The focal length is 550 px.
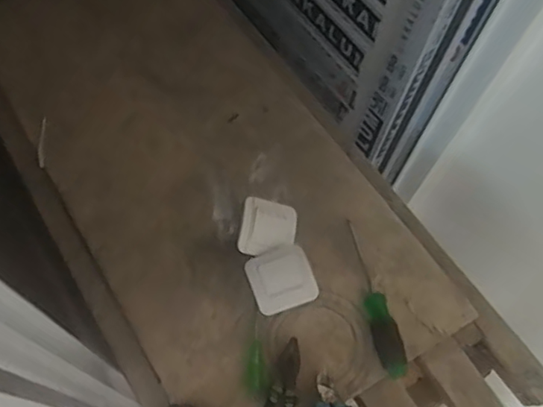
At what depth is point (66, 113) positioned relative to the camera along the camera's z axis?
2.772ft

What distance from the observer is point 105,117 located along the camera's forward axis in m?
0.85

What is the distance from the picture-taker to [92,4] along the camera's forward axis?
3.074 ft

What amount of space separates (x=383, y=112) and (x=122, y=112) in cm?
40.7

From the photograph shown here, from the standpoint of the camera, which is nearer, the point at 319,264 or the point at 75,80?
the point at 319,264

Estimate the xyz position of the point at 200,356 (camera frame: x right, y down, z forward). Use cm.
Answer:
(-9.5, 20.2, 70.3)

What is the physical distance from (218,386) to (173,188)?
296 mm

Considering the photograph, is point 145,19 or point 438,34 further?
point 145,19

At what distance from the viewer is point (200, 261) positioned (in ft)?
2.47

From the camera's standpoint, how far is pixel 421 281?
2.472ft

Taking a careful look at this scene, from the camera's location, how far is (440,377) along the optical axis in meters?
0.72

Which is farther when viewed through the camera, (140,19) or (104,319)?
(140,19)

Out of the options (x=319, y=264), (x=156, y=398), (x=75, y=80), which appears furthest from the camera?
(x=75, y=80)

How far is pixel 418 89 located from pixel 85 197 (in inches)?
20.41

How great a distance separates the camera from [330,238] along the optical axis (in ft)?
2.55

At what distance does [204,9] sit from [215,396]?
2.114 feet

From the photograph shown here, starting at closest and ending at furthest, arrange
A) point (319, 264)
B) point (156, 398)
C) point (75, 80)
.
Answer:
point (156, 398)
point (319, 264)
point (75, 80)

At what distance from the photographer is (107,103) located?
2.818 ft

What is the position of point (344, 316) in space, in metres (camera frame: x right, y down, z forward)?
(0.093, 0.150, 0.728)

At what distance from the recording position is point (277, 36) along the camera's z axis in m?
1.09

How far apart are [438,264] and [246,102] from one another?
1.236 ft

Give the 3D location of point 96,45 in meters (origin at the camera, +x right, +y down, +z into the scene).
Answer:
(-0.291, -0.259, 0.898)

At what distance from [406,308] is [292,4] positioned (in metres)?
0.56
